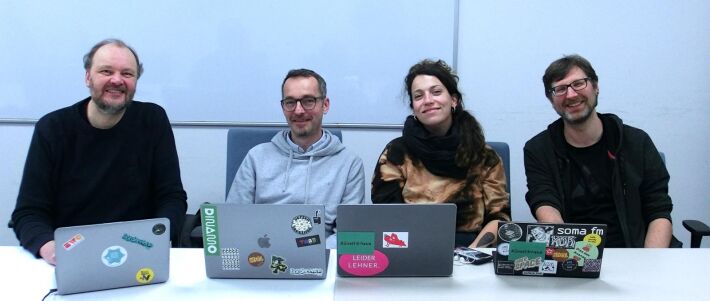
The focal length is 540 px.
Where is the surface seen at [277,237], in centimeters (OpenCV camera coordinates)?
(-18, 20, 126)

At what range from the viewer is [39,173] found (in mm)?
1763

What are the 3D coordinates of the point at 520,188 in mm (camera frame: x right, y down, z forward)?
(878, 202, 2863)

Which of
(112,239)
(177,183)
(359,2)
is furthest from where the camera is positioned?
(359,2)

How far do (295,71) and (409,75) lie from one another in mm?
449

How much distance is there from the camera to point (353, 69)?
2732mm

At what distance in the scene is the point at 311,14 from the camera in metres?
2.68

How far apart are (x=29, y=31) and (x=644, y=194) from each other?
9.60 ft

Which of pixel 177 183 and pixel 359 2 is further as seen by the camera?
pixel 359 2

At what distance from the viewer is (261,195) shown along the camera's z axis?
2078mm

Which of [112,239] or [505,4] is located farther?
[505,4]

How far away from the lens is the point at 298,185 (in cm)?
206

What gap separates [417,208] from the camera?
1258 mm

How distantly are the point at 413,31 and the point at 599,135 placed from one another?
1042 millimetres

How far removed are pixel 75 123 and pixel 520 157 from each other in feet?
6.80

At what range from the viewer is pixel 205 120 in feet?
9.14

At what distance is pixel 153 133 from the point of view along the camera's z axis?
1.98 metres

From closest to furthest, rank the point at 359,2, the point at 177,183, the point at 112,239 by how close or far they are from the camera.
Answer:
the point at 112,239
the point at 177,183
the point at 359,2

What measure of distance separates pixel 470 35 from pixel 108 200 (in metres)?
1.81

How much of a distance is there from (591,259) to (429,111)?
860 millimetres

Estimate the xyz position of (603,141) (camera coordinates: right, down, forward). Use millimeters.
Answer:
(940, -34, 2041)

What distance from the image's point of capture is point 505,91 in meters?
2.75

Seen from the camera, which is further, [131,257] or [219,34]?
[219,34]
